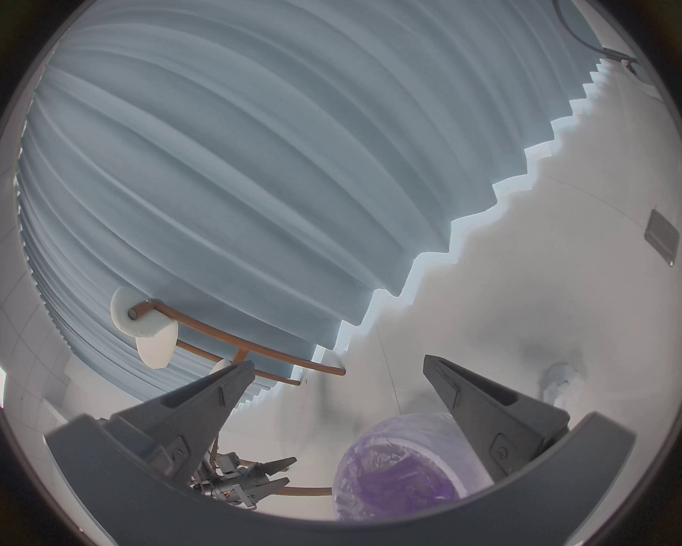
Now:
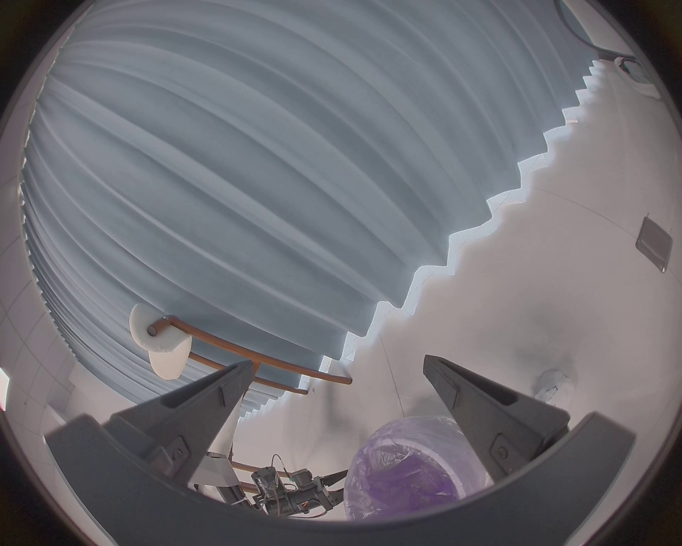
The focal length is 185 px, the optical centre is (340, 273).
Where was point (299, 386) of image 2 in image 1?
[292, 377]
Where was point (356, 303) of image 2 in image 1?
[351, 289]
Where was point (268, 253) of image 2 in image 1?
[258, 234]
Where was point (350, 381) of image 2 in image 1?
[343, 372]
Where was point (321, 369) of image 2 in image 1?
[314, 359]
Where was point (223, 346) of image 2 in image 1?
[208, 332]
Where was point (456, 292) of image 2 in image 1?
[458, 280]
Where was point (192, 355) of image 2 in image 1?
[179, 343]
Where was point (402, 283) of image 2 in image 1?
[400, 270]
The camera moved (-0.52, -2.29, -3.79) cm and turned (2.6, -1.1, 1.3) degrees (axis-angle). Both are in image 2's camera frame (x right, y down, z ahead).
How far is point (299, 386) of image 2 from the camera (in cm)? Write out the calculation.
Match in image 1: (292, 377)
Lens distortion: too large to triangulate
Estimated depth: about 91.3 cm
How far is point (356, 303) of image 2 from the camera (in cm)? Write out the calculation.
Match in image 1: (351, 289)
Lens distortion: small
With the camera's turn undone = (351, 289) rotated by (-2.6, 1.1, -1.3) degrees = (355, 297)
Disparity in y = 297 - 303 = -6 px, too small to triangulate
Estimated depth: about 68.8 cm
